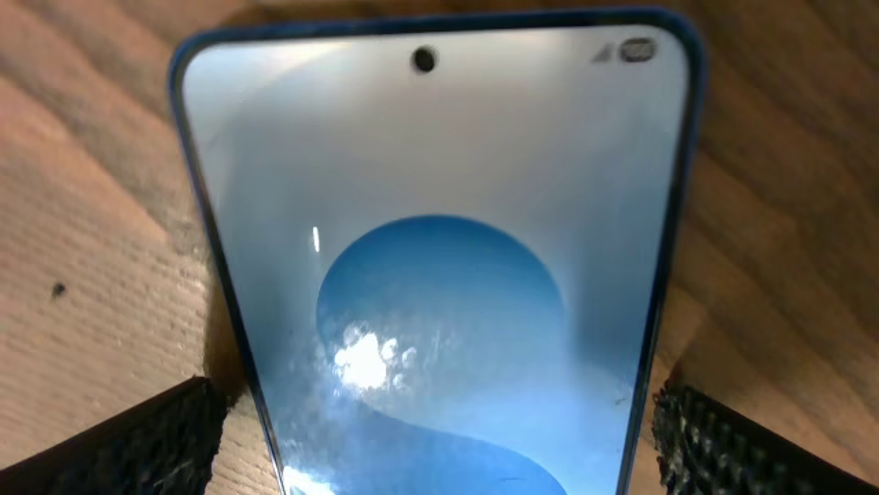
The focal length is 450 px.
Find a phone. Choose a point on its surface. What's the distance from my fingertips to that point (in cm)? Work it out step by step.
Where the fingertips would meet: pixel (438, 406), depth ≈ 9.5 cm
Phone: pixel (437, 158), depth ≈ 7.5 cm
Forward = object depth - fingertip depth = 7.5 - 9.5 = -2.0 cm
Right of the fingertips ≈ 0.0 cm
Down from the fingertips ≈ -4.9 cm
Total distance = √(forward² + right² + down²) = √((-2.0)² + 0.0² + (-4.9)²) = 5.3 cm
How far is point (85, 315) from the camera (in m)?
0.091
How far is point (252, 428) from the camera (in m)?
0.104
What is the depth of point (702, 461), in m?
0.080
